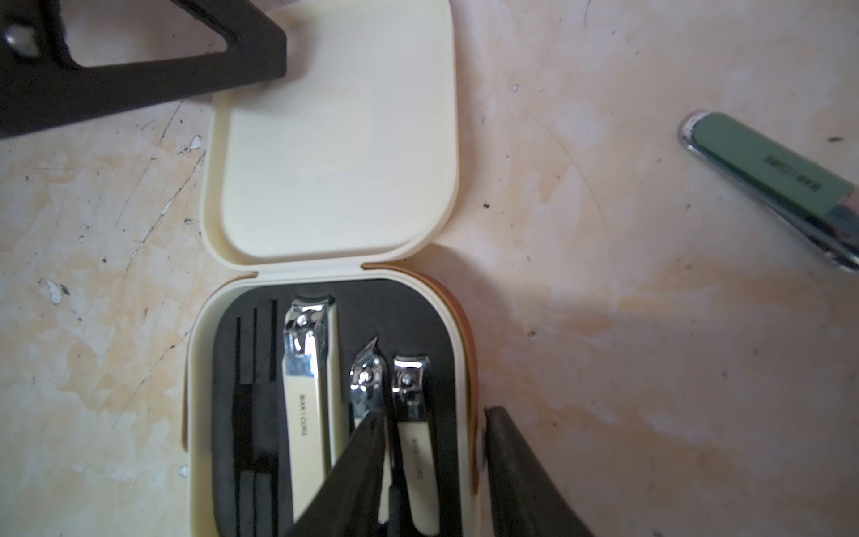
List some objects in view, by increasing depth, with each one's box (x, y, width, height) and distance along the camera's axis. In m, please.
cream nail clipper: [392, 356, 48, 180]; 0.097 m
cream nail clipper: [282, 297, 66, 223]; 0.102 m
cream manicure case: [185, 0, 297, 536]; 0.121 m

